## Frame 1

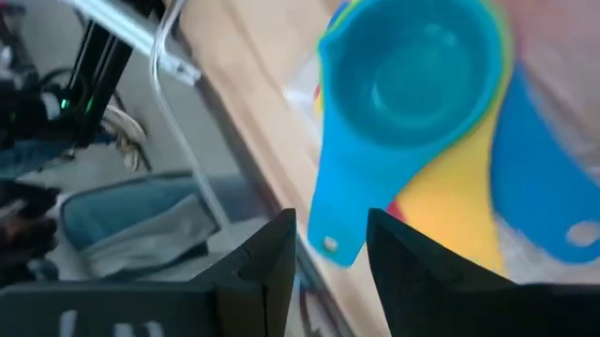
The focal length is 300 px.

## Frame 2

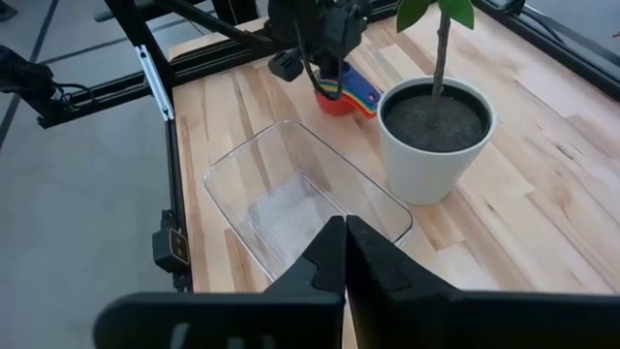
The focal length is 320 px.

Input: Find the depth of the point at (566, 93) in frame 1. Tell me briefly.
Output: Depth: 0.147 m.
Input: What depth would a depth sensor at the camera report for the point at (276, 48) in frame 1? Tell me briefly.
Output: Depth: 0.244 m.
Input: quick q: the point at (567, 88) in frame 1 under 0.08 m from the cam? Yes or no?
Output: no
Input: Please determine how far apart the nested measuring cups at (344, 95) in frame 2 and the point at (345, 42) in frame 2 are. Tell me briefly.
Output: Roughly 0.096 m.
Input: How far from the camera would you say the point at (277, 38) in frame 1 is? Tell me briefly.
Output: Estimated at 0.242 m.
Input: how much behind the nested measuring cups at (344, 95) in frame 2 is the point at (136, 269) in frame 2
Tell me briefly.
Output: 0.865 m.
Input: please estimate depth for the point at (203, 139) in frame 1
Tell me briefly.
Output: 0.309 m from the camera.
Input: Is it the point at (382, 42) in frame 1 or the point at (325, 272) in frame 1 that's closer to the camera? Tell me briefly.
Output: The point at (382, 42) in frame 1.
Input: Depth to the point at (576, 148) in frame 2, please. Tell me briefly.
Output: 0.472 m.
